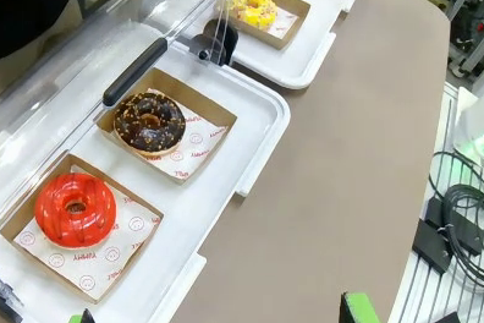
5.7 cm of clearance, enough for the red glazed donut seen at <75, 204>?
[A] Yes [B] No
[B] No
